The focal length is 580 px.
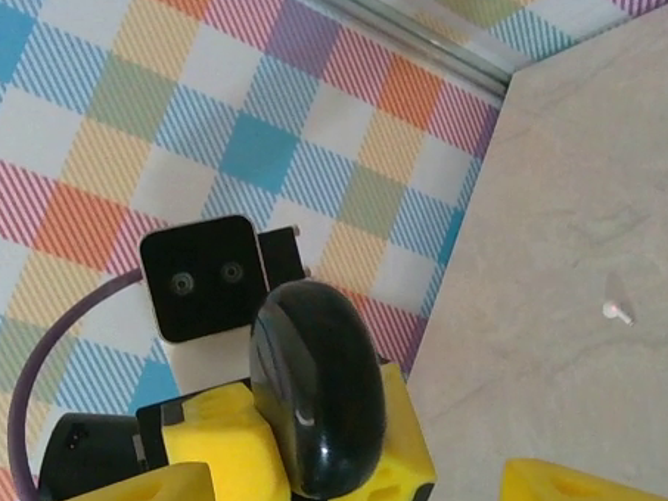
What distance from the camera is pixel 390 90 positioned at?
855mm

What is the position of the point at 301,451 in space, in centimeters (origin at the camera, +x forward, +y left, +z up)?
(11.2, 0.6, -4.0)

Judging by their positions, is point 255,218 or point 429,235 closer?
point 255,218

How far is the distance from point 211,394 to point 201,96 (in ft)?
2.20

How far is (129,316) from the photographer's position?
0.74m

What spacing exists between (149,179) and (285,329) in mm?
677

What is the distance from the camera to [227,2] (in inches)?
30.73

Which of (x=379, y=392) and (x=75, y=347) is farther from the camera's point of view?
(x=75, y=347)

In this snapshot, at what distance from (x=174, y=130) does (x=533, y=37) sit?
485 millimetres

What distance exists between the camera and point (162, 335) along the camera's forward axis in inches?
7.90

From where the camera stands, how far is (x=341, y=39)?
83.1 cm

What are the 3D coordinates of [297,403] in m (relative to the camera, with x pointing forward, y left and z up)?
(0.112, 0.007, -0.030)

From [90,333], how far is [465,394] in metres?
0.47

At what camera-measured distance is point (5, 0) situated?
69.9 cm

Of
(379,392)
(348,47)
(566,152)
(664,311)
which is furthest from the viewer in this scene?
(348,47)

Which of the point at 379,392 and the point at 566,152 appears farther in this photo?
the point at 566,152

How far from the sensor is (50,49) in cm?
71.3

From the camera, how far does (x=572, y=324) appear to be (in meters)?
0.55

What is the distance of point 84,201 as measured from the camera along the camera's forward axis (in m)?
0.72

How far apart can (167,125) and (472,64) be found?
451 millimetres

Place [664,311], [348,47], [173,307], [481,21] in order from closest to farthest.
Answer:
[173,307] < [664,311] < [481,21] < [348,47]

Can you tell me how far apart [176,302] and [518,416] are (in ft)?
1.52

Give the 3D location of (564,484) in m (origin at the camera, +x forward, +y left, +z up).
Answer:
(0.079, -0.032, -0.033)
